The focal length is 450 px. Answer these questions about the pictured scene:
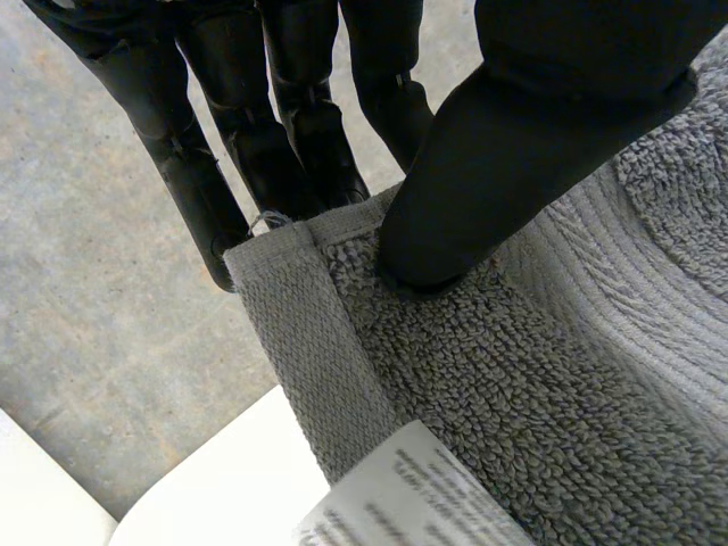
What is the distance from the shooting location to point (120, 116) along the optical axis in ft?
1.622

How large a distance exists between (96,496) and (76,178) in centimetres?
36.1

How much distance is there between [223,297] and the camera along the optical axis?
21.04 inches

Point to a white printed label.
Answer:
[398,501]

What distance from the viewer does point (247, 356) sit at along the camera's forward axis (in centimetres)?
54.6

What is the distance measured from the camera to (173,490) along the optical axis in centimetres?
47.3

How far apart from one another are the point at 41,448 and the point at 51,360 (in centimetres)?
9.6

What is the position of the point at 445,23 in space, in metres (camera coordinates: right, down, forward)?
(0.107, -0.337, 0.590)

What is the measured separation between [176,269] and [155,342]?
0.090 metres

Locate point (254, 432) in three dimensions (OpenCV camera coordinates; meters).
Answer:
(-0.119, 0.168, 0.479)

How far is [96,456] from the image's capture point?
1.665 ft

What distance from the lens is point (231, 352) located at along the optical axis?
541 millimetres

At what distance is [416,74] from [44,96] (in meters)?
0.431

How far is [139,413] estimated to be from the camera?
51.7 centimetres

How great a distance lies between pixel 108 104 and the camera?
0.490 metres
